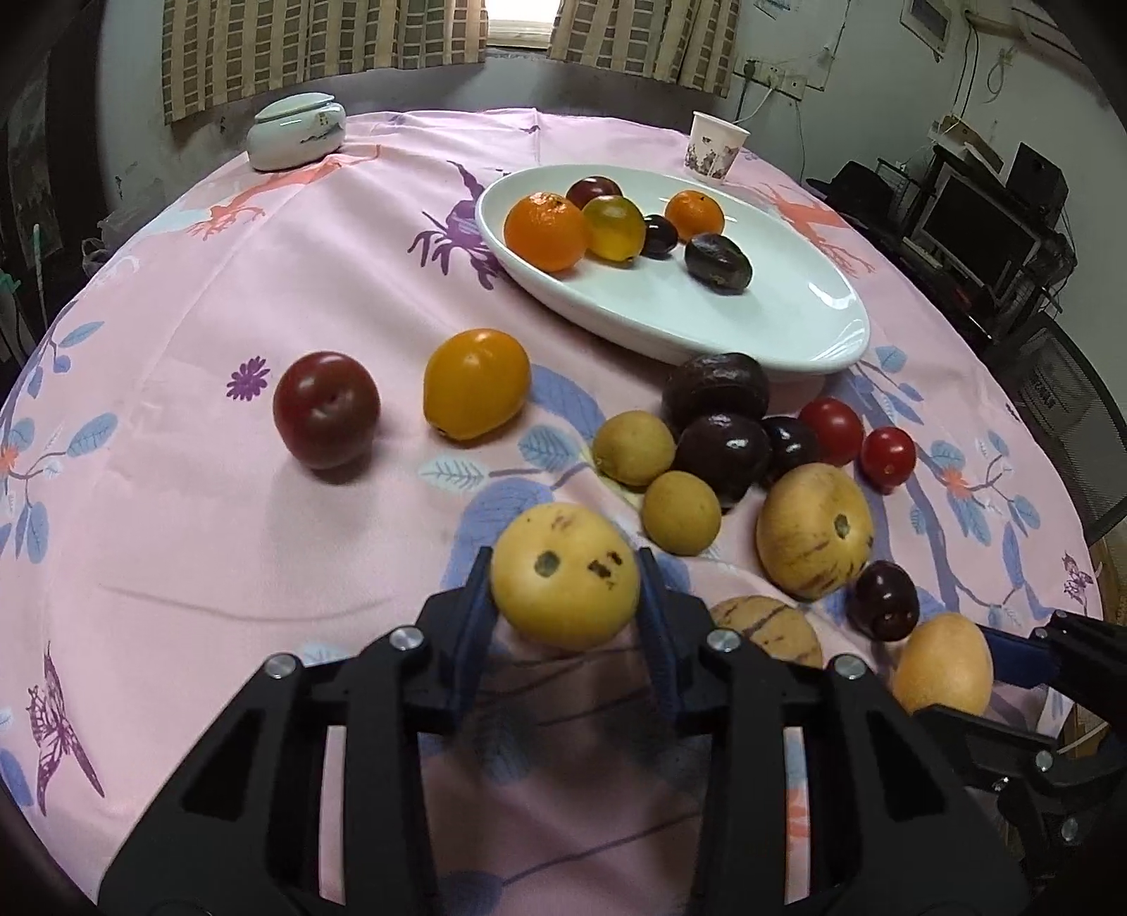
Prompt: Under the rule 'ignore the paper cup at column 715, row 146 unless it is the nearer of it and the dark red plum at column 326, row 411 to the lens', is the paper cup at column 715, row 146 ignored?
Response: yes

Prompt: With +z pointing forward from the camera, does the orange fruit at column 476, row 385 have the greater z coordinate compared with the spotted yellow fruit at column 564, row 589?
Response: yes

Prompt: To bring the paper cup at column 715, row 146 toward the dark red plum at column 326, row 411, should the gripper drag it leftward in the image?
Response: yes

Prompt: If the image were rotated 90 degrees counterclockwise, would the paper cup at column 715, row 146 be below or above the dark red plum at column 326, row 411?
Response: above

